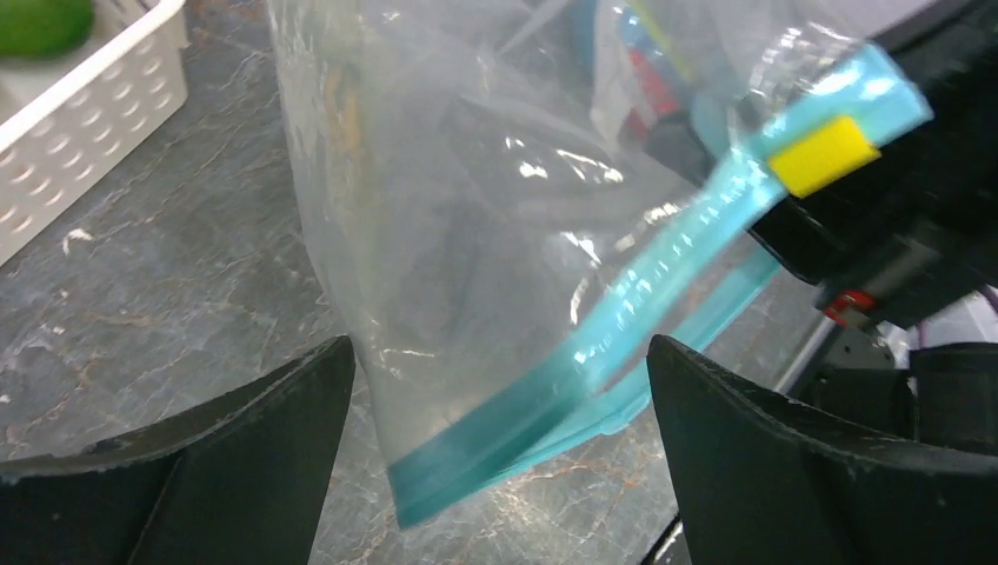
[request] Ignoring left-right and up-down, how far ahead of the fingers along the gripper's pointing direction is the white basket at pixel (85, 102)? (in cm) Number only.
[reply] 8.1
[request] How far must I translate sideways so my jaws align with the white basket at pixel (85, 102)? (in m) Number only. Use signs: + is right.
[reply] -0.145
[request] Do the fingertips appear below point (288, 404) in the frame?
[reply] no
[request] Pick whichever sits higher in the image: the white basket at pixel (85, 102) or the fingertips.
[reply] the white basket at pixel (85, 102)
